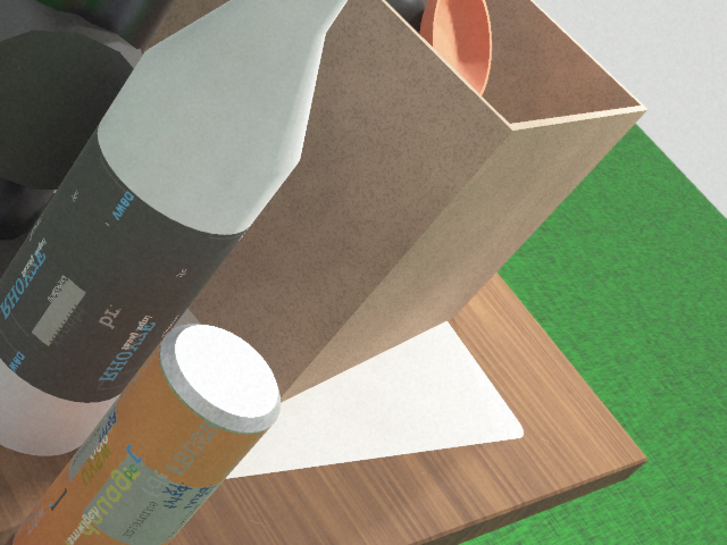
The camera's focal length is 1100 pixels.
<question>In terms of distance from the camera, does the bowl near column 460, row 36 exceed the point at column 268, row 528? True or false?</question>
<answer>True</answer>
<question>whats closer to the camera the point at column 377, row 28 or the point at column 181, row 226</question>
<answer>The point at column 181, row 226</answer>
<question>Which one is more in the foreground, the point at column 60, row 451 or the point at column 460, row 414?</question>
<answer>The point at column 60, row 451</answer>
